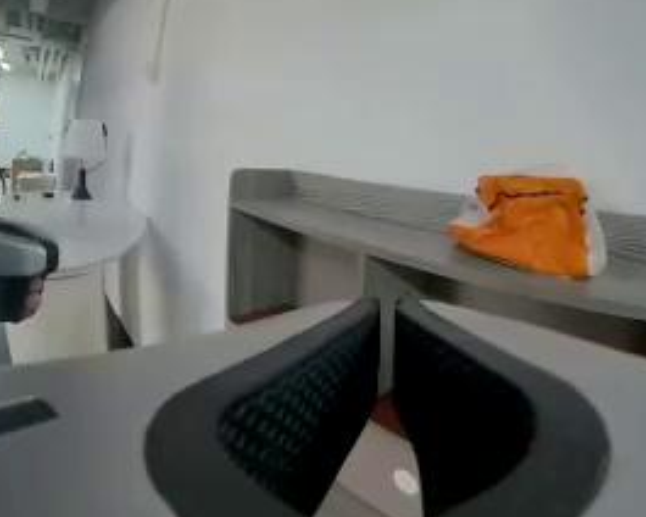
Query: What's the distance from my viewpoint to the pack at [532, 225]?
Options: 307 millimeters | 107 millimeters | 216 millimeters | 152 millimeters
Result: 307 millimeters
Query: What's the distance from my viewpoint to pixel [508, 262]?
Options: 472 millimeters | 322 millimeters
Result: 322 millimeters
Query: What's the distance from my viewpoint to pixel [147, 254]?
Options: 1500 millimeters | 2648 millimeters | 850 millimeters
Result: 1500 millimeters
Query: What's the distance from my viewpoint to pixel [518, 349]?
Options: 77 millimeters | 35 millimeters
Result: 77 millimeters
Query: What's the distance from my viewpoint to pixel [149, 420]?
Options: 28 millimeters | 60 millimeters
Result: 60 millimeters
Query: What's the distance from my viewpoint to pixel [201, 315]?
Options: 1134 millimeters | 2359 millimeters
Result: 1134 millimeters
